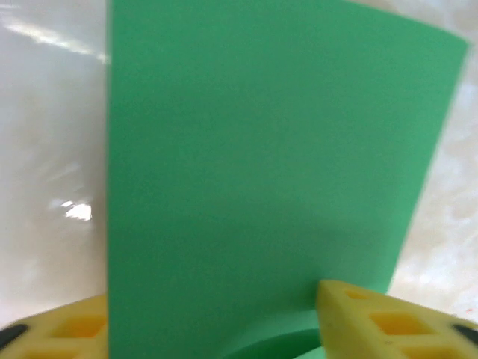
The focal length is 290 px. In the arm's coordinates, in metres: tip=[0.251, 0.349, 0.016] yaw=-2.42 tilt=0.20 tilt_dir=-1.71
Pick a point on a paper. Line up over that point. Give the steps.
Paper: pixel (254, 149)
Where the gripper would land: (241, 293)
Error right in the picture ≈ 0.003 m
Error up in the picture ≈ 0.047 m
Picture right, in the arm's axes = (cos(yaw), sin(yaw)) = (cos(-2.42), sin(-2.42)) = (-0.751, -0.661)
Picture up, in the arm's axes = (-sin(yaw), cos(yaw)) = (0.661, -0.751)
Move = error right * picture right + error up * picture up = 0.003 * (-0.751, -0.661) + 0.047 * (0.661, -0.751) = (0.029, -0.037) m
New position = tip + move = (0.251, 0.349) + (0.029, -0.037) = (0.280, 0.312) m
Distance to move = sqrt(0.029^2 + (-0.037)^2) = 0.047 m
Lined up already (within 0.02 m)? 0.047 >= 0.02, so no
